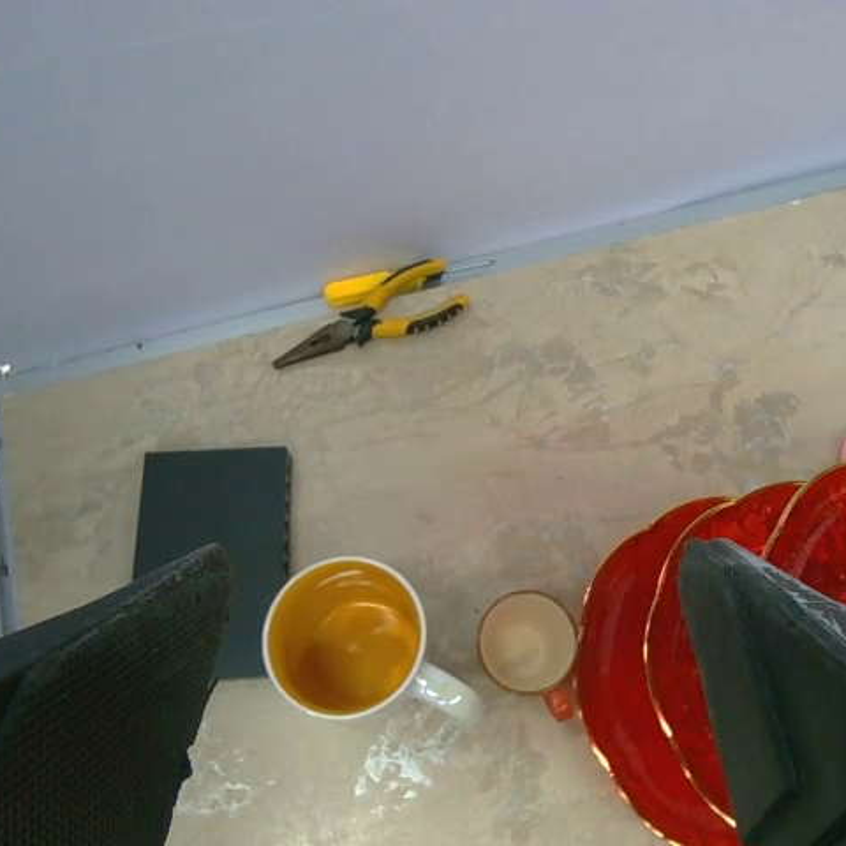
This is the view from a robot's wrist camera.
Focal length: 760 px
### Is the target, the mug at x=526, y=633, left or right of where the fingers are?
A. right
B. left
A

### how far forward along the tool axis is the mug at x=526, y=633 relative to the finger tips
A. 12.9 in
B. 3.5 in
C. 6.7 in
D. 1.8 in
C

